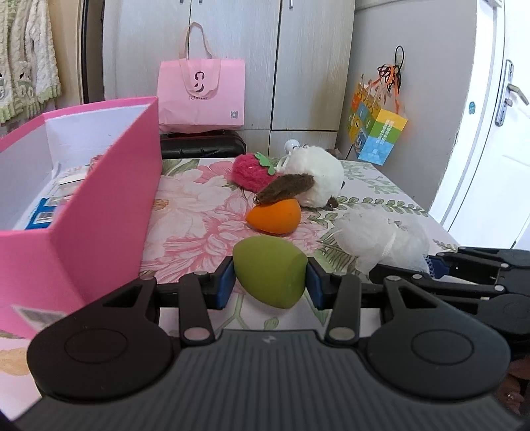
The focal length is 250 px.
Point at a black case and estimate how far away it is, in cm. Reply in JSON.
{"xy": [221, 144], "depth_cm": 80.3}
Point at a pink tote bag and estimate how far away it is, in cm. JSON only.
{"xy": [201, 93], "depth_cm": 75.6}
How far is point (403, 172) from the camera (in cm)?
71.2
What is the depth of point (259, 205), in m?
0.236
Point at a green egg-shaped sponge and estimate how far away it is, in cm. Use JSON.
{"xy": [269, 267], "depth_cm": 12.7}
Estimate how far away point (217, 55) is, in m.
0.793
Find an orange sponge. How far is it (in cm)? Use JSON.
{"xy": [280, 217], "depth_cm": 23.0}
